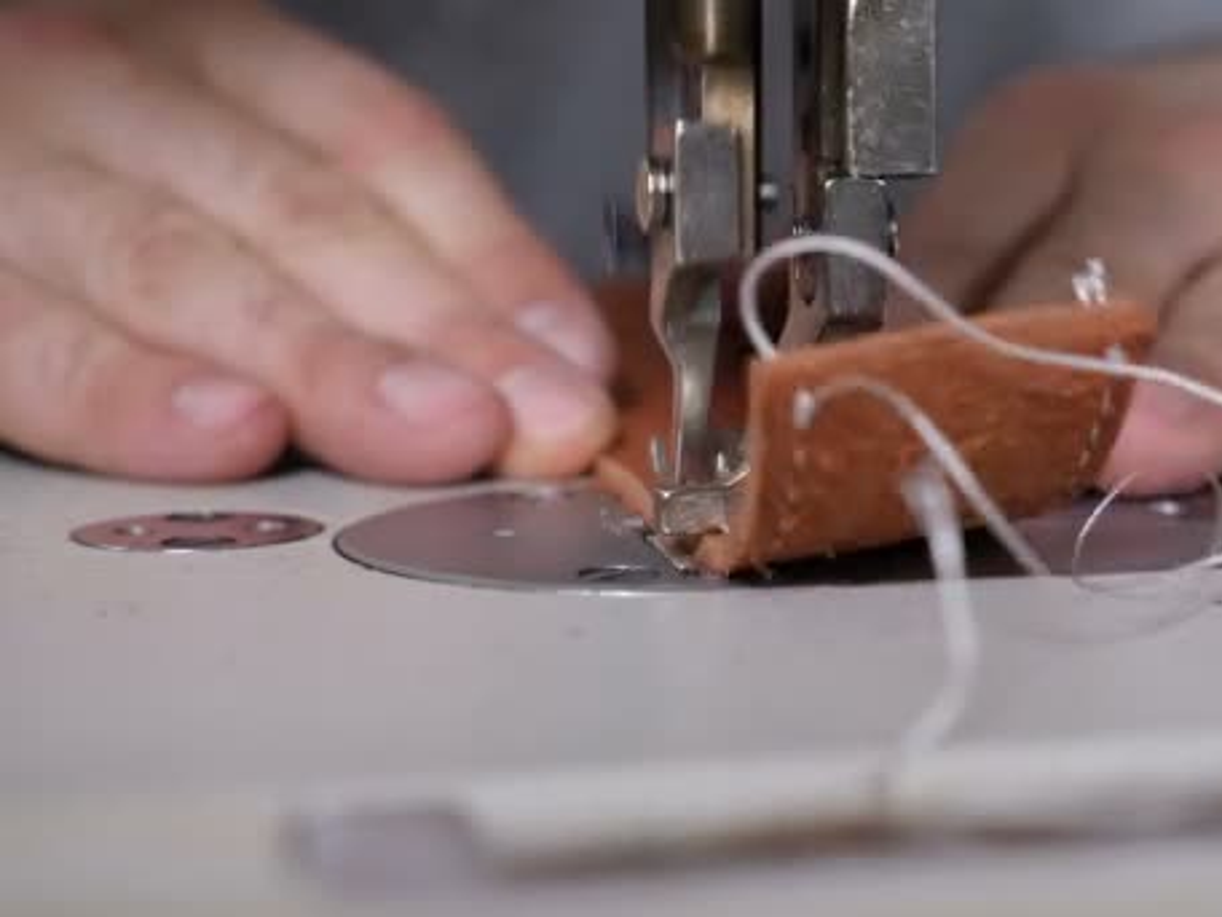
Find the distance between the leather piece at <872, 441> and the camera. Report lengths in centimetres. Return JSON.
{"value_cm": 48}
